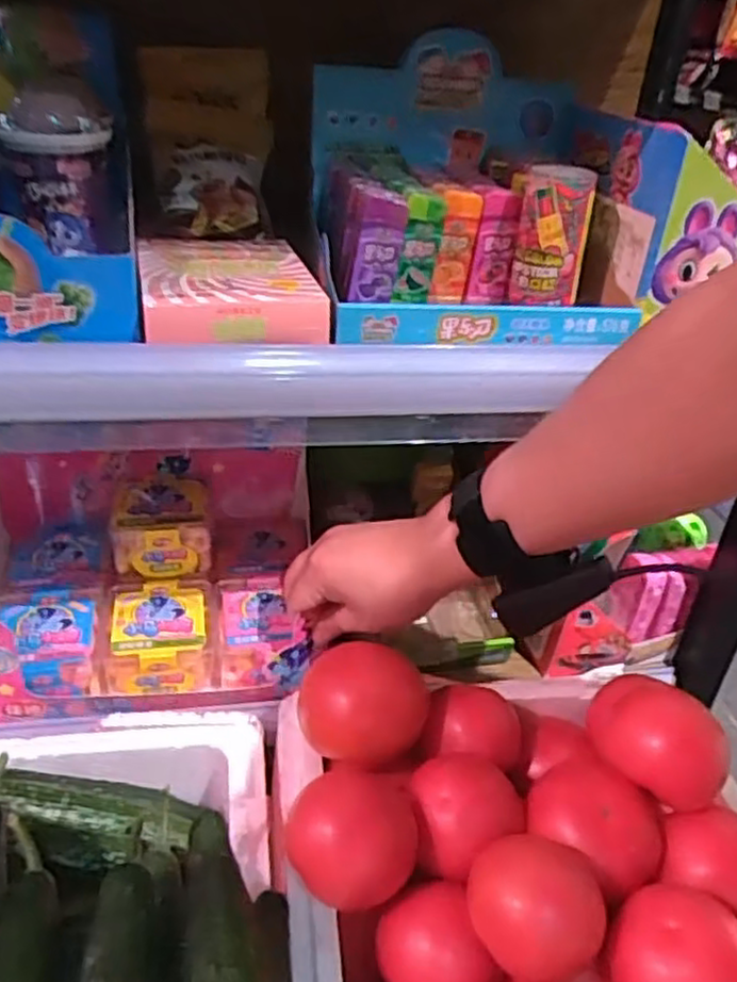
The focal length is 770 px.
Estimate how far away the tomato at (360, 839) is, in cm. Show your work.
Edges: (349, 768), (349, 912)
Physical span ≈ 7.5 cm
Span in the image = 912 − 768 = 144 px
Depth = focal length × physical span / span in the image = 770 × 7.5 / 144 = 40.1 cm
